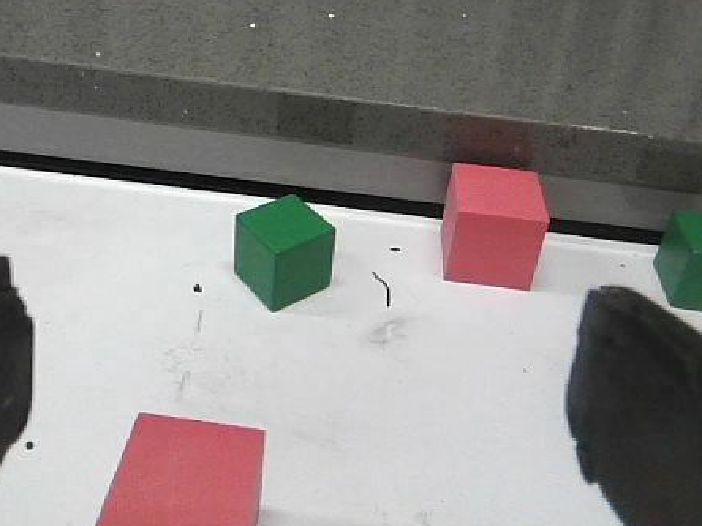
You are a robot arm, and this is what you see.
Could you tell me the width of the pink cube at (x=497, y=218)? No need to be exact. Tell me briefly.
To grasp the pink cube at (x=497, y=218), the gripper must open about 7 cm.

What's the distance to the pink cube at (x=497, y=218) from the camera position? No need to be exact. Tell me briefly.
Seen from the camera, the pink cube at (x=497, y=218) lies at a depth of 51 cm.

